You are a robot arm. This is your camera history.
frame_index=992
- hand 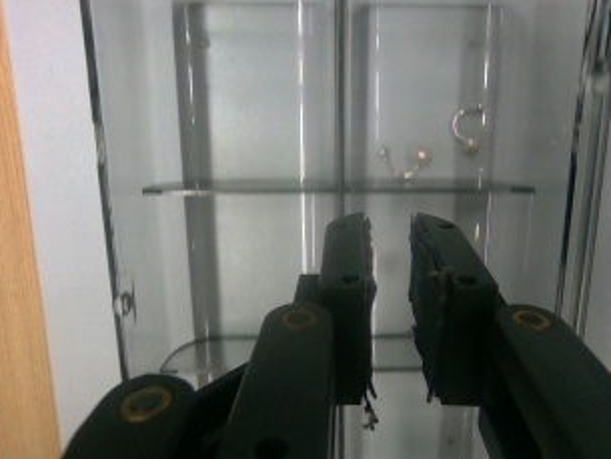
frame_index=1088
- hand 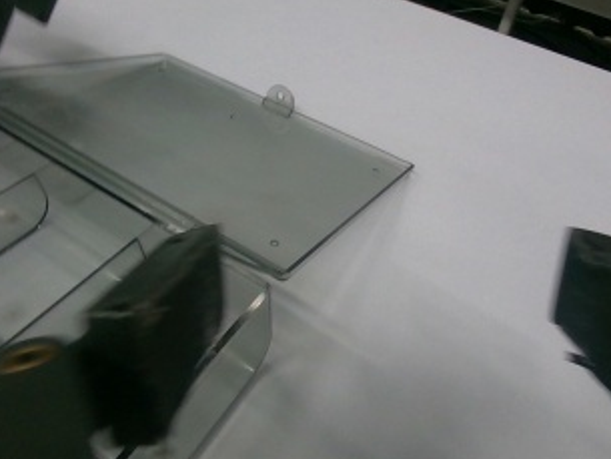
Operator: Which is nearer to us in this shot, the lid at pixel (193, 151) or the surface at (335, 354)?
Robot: The surface at (335, 354)
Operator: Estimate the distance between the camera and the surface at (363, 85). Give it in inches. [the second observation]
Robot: About 11.4 in
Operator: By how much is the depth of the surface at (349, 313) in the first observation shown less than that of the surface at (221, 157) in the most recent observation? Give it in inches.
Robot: 6.3 in
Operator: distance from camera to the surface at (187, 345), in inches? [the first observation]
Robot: About 6.6 in
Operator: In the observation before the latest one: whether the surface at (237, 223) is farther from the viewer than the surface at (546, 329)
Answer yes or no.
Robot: Yes
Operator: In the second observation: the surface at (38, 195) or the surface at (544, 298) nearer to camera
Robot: The surface at (544, 298)
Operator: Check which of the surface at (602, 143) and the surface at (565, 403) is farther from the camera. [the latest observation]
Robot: The surface at (602, 143)
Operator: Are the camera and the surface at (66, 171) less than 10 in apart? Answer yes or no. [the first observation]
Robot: Yes
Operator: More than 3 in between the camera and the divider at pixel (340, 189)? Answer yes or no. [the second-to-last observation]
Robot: Yes
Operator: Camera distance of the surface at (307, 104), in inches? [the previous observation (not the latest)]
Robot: About 5.8 in
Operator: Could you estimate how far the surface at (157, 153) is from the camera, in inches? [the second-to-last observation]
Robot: About 6.0 in
